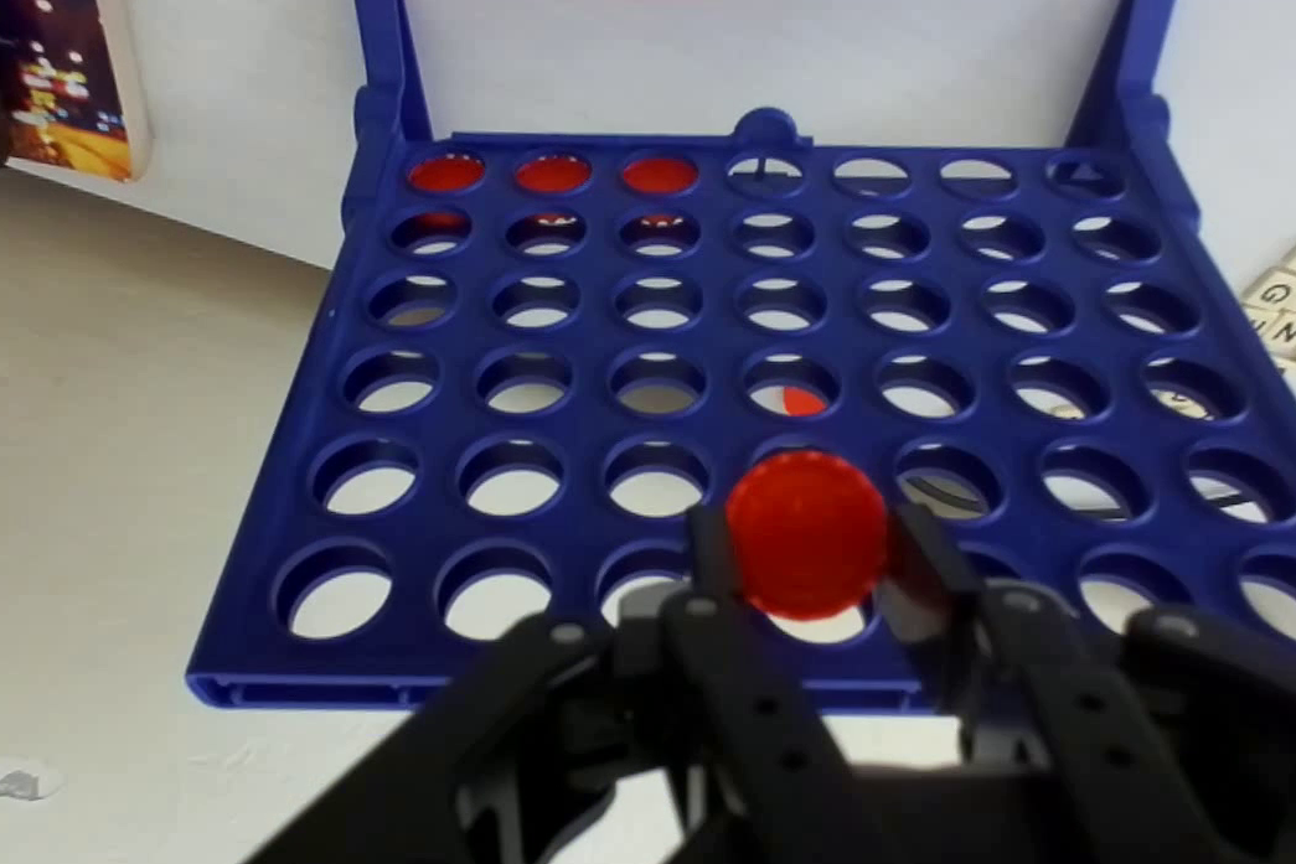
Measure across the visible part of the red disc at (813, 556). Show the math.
True size ~ 3.2 cm
Edge pixels: (794, 450), (825, 618)
Size in pixels = sqrt((825 - 794)**2 + (618 - 450)**2) = 171 px
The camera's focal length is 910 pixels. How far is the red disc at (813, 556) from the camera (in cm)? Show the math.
Distance = focal length * true size / size in pixels = 910 * 3.2 / 171 = 17.0 cm
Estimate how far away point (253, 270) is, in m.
0.438
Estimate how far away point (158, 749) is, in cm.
32.2
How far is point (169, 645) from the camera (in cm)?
34.2
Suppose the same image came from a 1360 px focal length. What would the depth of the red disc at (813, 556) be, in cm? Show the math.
Distance = focal length * true size / size in pixels = 1360 * 3.2 / 171 = 25.5 cm
